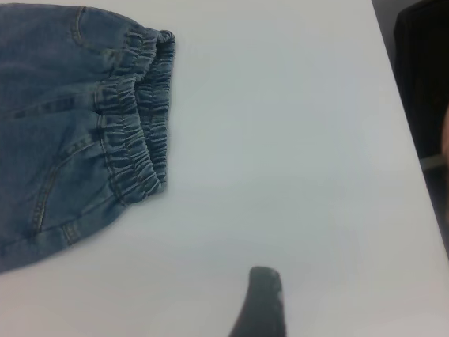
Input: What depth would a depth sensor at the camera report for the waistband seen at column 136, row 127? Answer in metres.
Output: 0.492
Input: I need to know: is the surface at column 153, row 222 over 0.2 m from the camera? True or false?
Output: true
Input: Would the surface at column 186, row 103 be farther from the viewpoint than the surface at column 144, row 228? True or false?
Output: true
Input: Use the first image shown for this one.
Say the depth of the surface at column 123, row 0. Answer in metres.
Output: 0.643
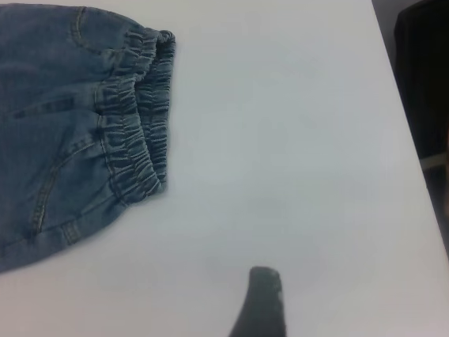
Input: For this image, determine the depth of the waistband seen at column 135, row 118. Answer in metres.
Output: 0.497
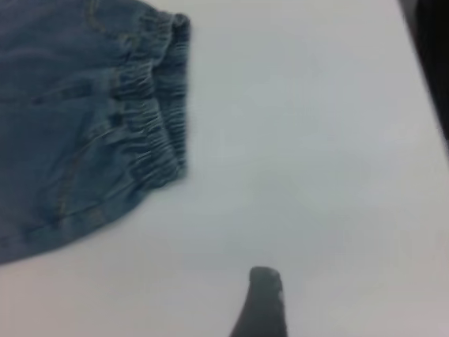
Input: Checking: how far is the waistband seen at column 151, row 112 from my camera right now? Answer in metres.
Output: 0.486
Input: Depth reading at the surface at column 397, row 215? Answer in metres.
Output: 0.428
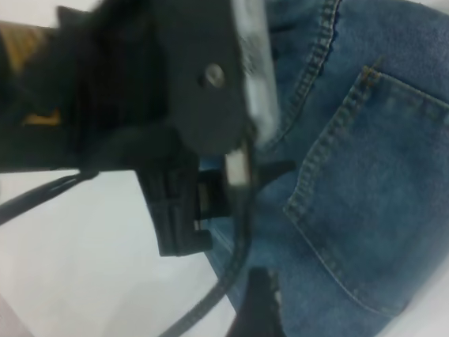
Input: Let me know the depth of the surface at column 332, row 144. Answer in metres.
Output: 0.306
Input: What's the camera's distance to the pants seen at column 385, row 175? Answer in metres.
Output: 0.285
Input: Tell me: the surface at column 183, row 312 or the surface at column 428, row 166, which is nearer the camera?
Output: surface at column 428, row 166
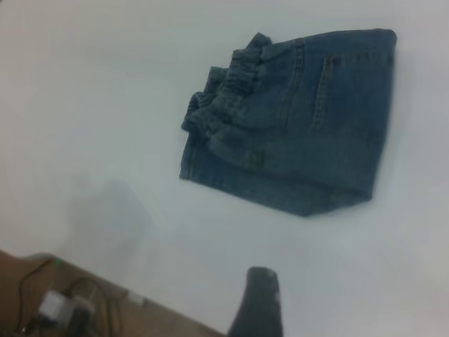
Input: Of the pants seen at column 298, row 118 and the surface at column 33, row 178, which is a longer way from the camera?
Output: surface at column 33, row 178
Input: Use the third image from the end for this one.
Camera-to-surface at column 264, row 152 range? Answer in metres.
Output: 0.476
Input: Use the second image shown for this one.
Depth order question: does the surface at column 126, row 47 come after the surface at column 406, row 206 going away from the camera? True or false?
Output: true
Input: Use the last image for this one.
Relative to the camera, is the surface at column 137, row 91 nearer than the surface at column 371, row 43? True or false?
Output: false
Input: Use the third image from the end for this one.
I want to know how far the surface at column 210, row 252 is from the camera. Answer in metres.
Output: 0.431
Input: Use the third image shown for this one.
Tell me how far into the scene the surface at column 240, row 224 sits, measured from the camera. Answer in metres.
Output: 0.441
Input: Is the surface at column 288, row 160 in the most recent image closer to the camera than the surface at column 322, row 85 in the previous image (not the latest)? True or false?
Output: false
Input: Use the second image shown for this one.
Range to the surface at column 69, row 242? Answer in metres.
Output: 0.445
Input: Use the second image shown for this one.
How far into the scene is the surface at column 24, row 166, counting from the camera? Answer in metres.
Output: 0.481
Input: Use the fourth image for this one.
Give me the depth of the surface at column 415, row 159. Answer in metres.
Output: 0.273
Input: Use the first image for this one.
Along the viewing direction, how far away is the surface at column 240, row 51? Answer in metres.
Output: 0.570
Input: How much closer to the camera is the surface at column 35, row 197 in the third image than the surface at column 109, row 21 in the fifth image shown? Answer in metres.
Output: 0.439
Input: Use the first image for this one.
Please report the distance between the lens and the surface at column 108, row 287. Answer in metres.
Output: 0.428
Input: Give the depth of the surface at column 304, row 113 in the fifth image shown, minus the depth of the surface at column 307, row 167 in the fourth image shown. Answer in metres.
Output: 0.309
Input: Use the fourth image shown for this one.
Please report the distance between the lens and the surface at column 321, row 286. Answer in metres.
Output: 0.312
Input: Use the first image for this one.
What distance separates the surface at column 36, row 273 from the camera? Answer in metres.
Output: 0.440
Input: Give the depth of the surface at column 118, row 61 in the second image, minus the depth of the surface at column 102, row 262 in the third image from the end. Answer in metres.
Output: 0.100
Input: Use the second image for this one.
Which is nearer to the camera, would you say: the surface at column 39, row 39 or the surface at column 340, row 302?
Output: surface at column 340, row 302
